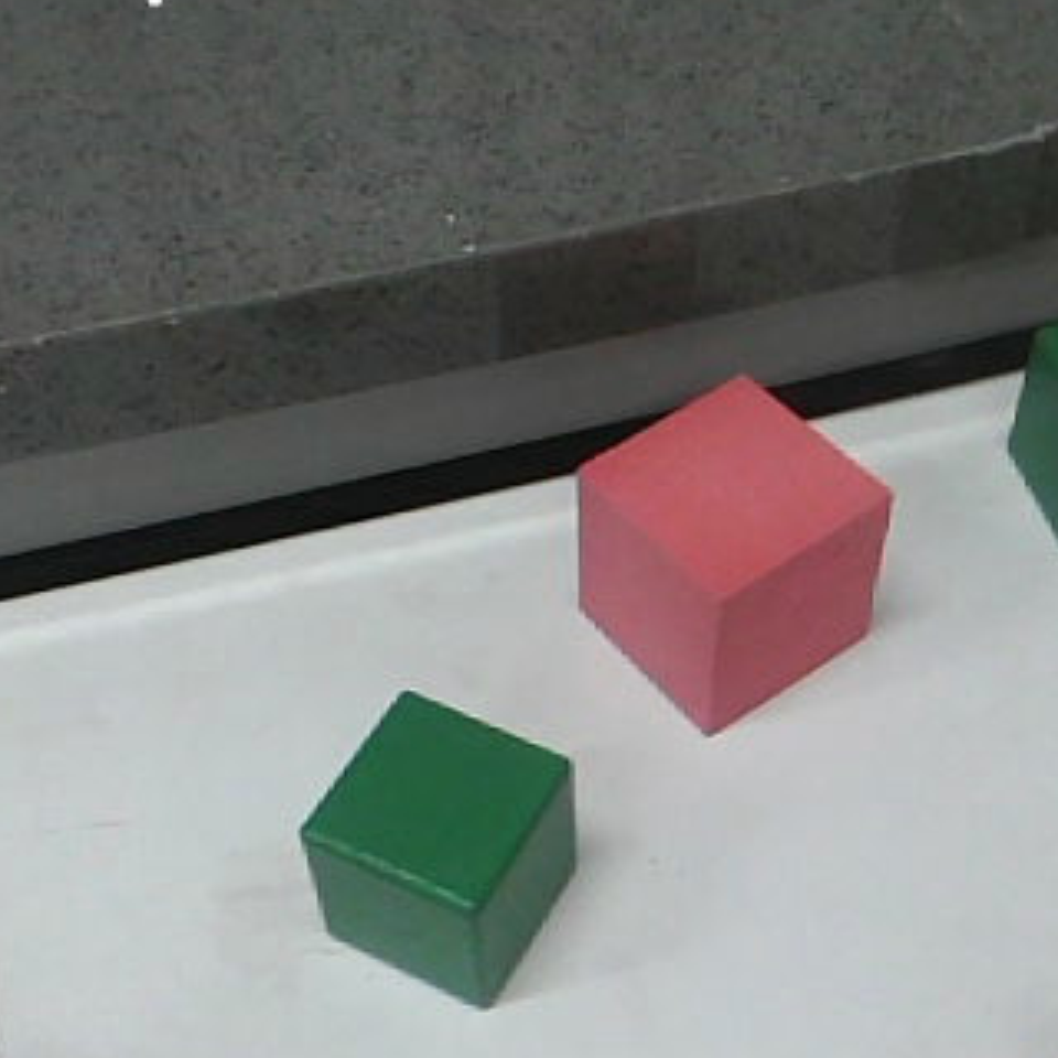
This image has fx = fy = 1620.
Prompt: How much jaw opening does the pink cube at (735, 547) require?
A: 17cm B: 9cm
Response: B

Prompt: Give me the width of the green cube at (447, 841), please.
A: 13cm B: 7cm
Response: B

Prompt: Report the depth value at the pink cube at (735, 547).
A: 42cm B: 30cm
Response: A

